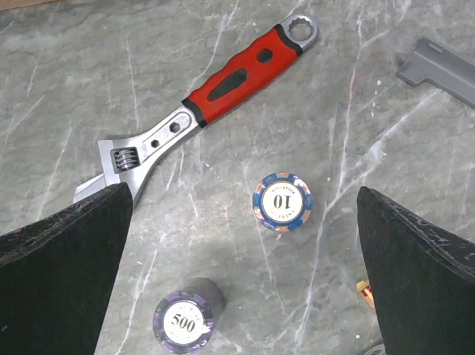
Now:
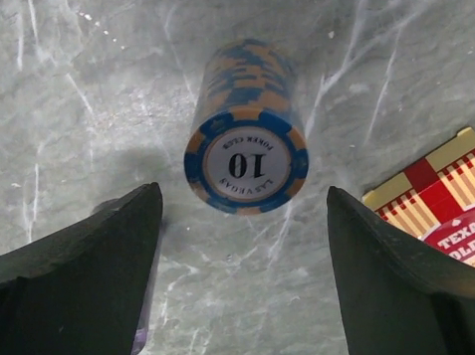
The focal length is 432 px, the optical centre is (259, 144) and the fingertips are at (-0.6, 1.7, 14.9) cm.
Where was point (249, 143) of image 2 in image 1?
[283, 189]
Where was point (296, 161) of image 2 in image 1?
[305, 200]
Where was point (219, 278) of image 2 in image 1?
out of view
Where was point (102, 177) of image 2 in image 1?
[192, 260]
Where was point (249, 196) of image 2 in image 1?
[282, 219]
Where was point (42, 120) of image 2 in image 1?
[169, 220]
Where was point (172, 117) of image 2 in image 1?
[240, 222]
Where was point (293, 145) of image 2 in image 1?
[303, 191]
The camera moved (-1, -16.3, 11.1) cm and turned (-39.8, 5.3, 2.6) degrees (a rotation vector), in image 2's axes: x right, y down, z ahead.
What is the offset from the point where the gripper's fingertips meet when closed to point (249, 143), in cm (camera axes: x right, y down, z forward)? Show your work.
In image 1: (283, 189)
Lens distortion: small
Corrected for the turn = (283, 189) rotated by (39.8, -5.3, -2.6) degrees = (236, -146)
Disparity in y = -146 - 143 = -289 px
Pixels from centre = -146 - 144 = -290 px
Depth = (focal length * move down - pixels from centre * move ahead) / disparity = (432 * (-16.3) - (-290) * 11.1) / (-289) = (-7041.6 - (-3219)) / (-289) = -3822.6 / (-289) = 13.2 cm
Right of the camera = (x - centre x) * depth / focal length = (249 - 259) * 13.2 / 432 = -0.3 cm
Down from the camera = (y - centre y) * depth / focal length = (143 - 144) * 13.2 / 432 = 0.0 cm
From the fingertips = (right, down, depth) - fingertips = (-0.3, 0.0, 13.2) - (-0.6, 1.7, 14.9) = (0.3, -1.7, -1.7) cm
Between the fingers? no
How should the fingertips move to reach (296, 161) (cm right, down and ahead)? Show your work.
In image 1: (305, 200)
Lens distortion: small
Corrected for the turn = (305, 200) rotated by (39.8, -5.3, -2.6) degrees = (263, -131)
Disparity in y = -131 - 161 = -292 px
Pixels from centre = -131 - 144 = -275 px
Depth = (focal length * move down - pixels from centre * move ahead) / disparity = (432 * (-16.3) - (-275) * 11.1) / (-292) = (-7041.6 - (-3052.5)) / (-292) = -3989.1 / (-292) = 13.7 cm
Right of the camera = (x - centre x) * depth / focal length = (296 - 259) * 13.7 / 432 = 1.2 cm
Down from the camera = (y - centre y) * depth / focal length = (161 - 144) * 13.7 / 432 = 0.5 cm
From the fingertips = (right, down, depth) - fingertips = (1.2, 0.5, 13.7) - (-0.6, 1.7, 14.9) = (1.8, -1.2, -1.2) cm
Between the fingers? maybe
